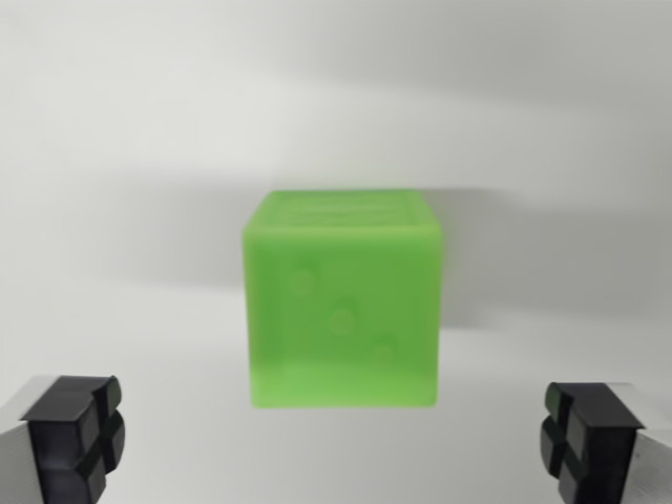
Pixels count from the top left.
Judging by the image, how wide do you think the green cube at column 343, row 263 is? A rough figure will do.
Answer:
5 centimeters
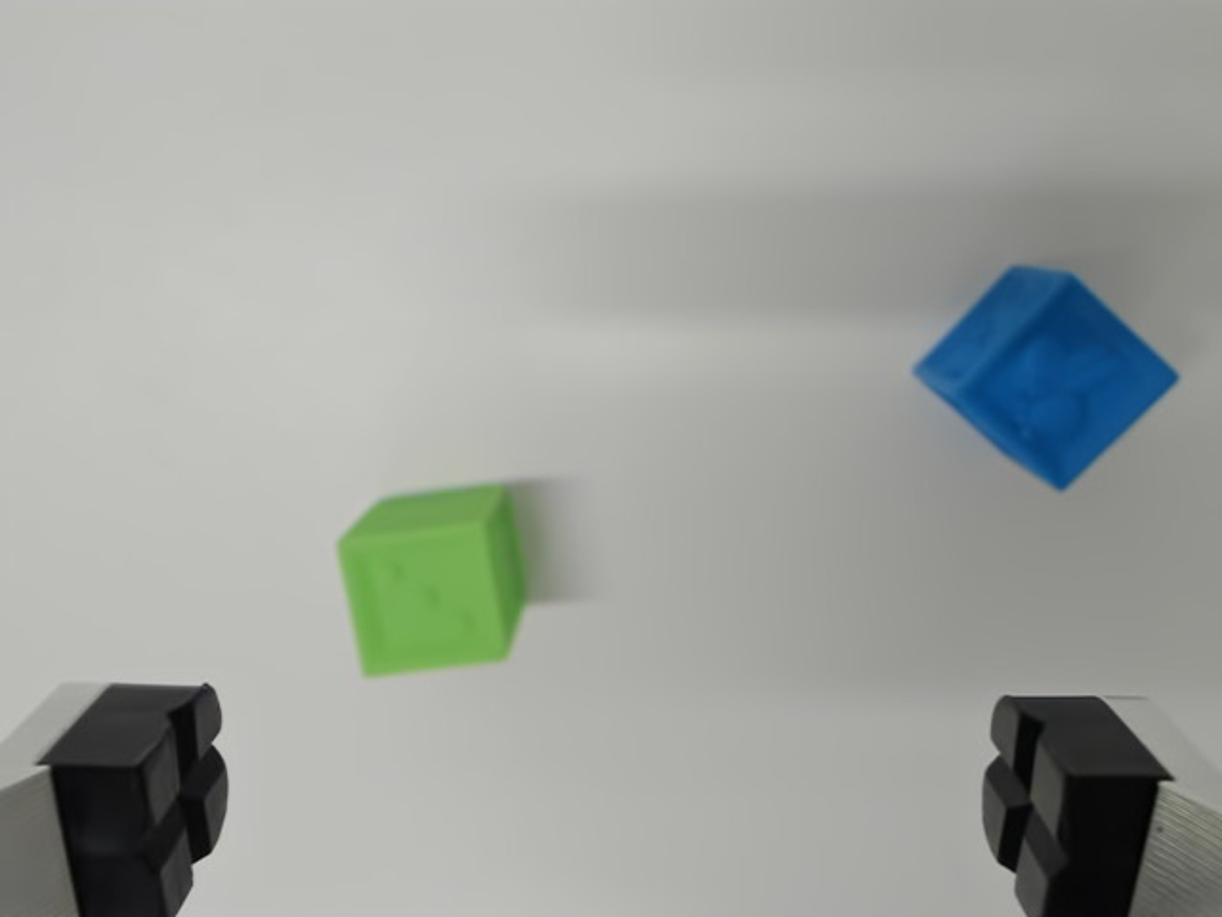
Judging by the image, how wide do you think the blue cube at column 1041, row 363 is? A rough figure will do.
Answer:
7 centimeters
